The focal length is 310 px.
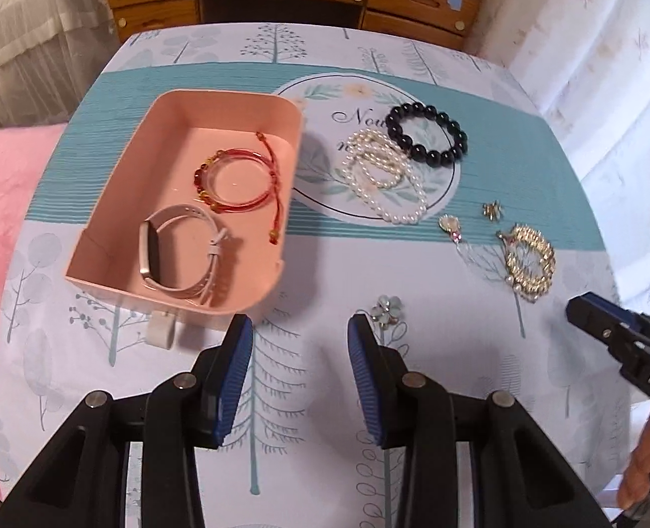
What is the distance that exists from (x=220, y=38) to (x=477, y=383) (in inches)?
19.28

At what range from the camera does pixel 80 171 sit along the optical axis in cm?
21.6

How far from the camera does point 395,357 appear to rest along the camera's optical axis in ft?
0.311

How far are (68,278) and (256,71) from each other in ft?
0.952

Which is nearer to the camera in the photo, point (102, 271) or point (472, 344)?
point (102, 271)

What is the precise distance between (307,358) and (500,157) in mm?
300

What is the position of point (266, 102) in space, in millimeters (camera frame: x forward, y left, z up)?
(223, 46, 131)

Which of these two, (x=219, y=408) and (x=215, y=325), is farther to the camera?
(x=215, y=325)

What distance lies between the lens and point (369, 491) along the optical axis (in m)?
0.162

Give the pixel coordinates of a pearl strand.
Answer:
(385,179)

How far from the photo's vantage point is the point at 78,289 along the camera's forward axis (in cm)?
18.0

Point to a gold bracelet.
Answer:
[530, 264]

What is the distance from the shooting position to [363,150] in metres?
0.255

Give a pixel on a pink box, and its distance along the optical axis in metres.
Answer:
(109, 244), 0.179 metres

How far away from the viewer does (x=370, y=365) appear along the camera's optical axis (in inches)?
3.55

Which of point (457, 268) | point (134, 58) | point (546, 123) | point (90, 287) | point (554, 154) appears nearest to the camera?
point (90, 287)

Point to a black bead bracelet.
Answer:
[427, 134]

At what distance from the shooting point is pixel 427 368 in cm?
20.0

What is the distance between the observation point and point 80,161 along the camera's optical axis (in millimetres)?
220

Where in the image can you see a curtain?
(635,74)

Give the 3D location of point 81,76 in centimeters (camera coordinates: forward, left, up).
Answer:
(67.4, 85.3, 64.5)

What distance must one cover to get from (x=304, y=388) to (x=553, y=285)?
250 mm

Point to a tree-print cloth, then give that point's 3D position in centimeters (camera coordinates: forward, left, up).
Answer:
[289,425], at (17.4, 2.0, -10.1)
